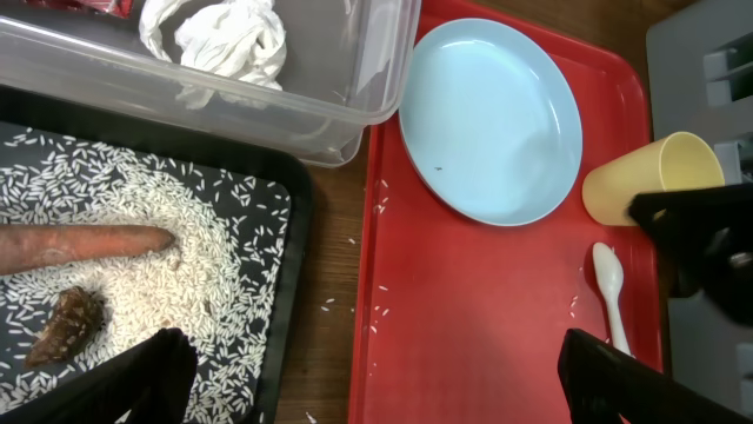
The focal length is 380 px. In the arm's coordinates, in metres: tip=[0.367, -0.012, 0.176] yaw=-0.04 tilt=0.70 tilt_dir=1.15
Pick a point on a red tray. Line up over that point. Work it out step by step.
Red tray: pixel (482, 282)
Spot straight below the gripper: (297, 308)
Error right in the picture ≈ 0.155 m
Error up in the picture ≈ 0.019 m
Picture right, in the arm's axes = (cos(yaw), sin(yaw)) = (cos(-0.04), sin(-0.04)) = (0.999, -0.040)
Picture up, in the arm's axes = (-sin(yaw), cos(yaw)) = (0.040, 0.999)
Move = error right * picture right + error up * picture up = 0.155 * (0.999, -0.040) + 0.019 * (0.040, 0.999) = (0.156, 0.013) m
Goal = tip + move = (0.367, -0.012) + (0.156, 0.013) = (0.523, 0.001) m
Distance to move = sqrt(0.156^2 + 0.013^2) = 0.157 m
Lined up already (within 0.02 m)? 0.157 >= 0.02, so no
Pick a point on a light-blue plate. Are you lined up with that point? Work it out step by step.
Light-blue plate: pixel (490, 118)
Spot straight below the gripper: (297, 308)
Error right in the picture ≈ 0.165 m
Error up in the picture ≈ 0.165 m
Picture right, in the arm's axes = (cos(yaw), sin(yaw)) = (cos(-0.04), sin(-0.04)) = (0.999, -0.040)
Picture up, in the arm's axes = (-sin(yaw), cos(yaw)) = (0.040, 0.999)
Move = error right * picture right + error up * picture up = 0.165 * (0.999, -0.040) + 0.165 * (0.040, 0.999) = (0.171, 0.158) m
Goal = tip + move = (0.367, -0.012) + (0.171, 0.158) = (0.538, 0.146) m
Distance to move = sqrt(0.171^2 + 0.158^2) = 0.233 m
Lined up (within 0.02 m)? 0.233 >= 0.02, so no
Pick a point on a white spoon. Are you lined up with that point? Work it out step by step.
White spoon: pixel (610, 276)
Spot straight below the gripper: (297, 308)
Error right in the picture ≈ 0.289 m
Error up in the picture ≈ 0.027 m
Picture right, in the arm's axes = (cos(yaw), sin(yaw)) = (cos(-0.04), sin(-0.04)) = (0.999, -0.040)
Picture up, in the arm's axes = (-sin(yaw), cos(yaw)) = (0.040, 0.999)
Move = error right * picture right + error up * picture up = 0.289 * (0.999, -0.040) + 0.027 * (0.040, 0.999) = (0.290, 0.015) m
Goal = tip + move = (0.367, -0.012) + (0.290, 0.015) = (0.657, 0.003) m
Distance to move = sqrt(0.290^2 + 0.015^2) = 0.290 m
Lined up (within 0.02 m)? 0.290 >= 0.02, so no
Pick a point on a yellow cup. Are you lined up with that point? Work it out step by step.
Yellow cup: pixel (673, 165)
Spot straight below the gripper: (297, 308)
Error right in the picture ≈ 0.305 m
Error up in the picture ≈ 0.118 m
Picture right, in the arm's axes = (cos(yaw), sin(yaw)) = (cos(-0.04), sin(-0.04)) = (0.999, -0.040)
Picture up, in the arm's axes = (-sin(yaw), cos(yaw)) = (0.040, 0.999)
Move = error right * picture right + error up * picture up = 0.305 * (0.999, -0.040) + 0.118 * (0.040, 0.999) = (0.309, 0.106) m
Goal = tip + move = (0.367, -0.012) + (0.309, 0.106) = (0.676, 0.094) m
Distance to move = sqrt(0.309^2 + 0.106^2) = 0.327 m
Lined up (within 0.02 m)? 0.327 >= 0.02, so no
